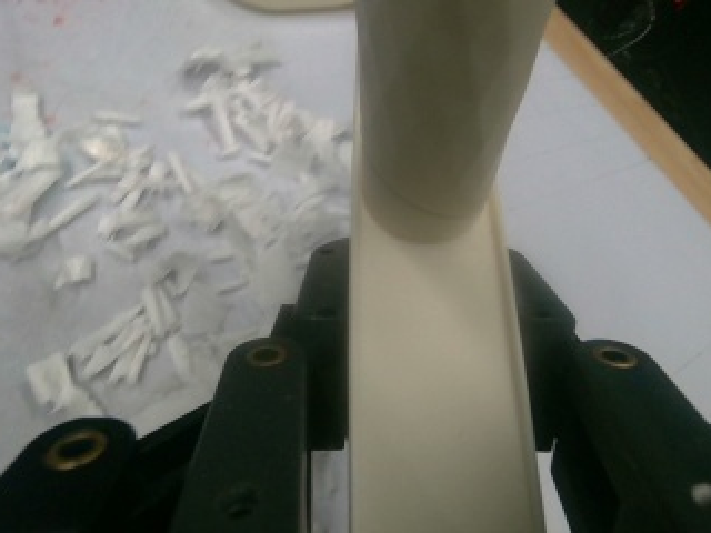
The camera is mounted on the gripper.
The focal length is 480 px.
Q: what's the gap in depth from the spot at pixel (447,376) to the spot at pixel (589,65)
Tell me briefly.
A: By about 347 mm.
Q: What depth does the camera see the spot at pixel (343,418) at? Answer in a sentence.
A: I'd say 77 mm.
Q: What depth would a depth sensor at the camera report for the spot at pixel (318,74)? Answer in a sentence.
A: The depth is 285 mm.
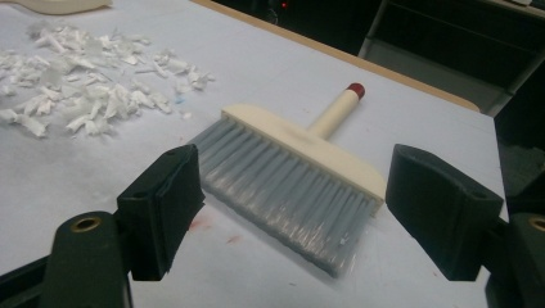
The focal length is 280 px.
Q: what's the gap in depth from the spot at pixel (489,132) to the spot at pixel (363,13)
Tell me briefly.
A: By about 1164 mm.
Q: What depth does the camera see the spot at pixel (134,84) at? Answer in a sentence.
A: I'd say 296 mm.
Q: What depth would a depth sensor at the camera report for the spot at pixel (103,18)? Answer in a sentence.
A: The depth is 402 mm.
